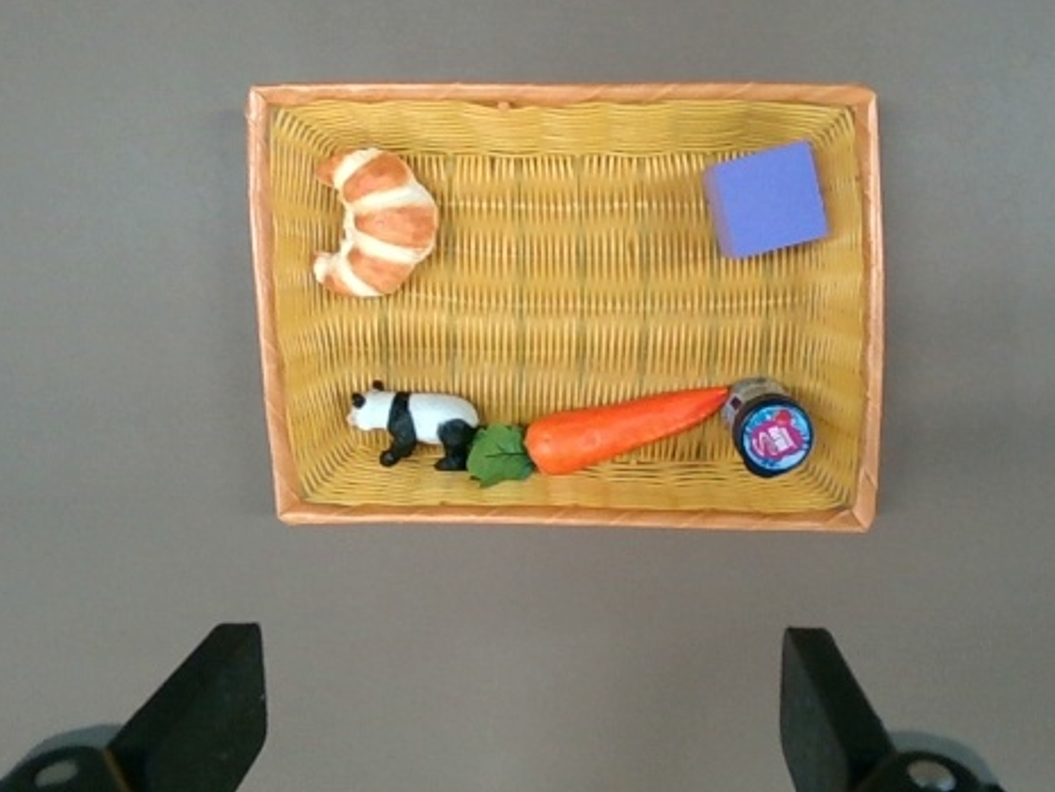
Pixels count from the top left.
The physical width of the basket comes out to two hundred seventy-eight millimetres.
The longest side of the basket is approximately four hundred millimetres.
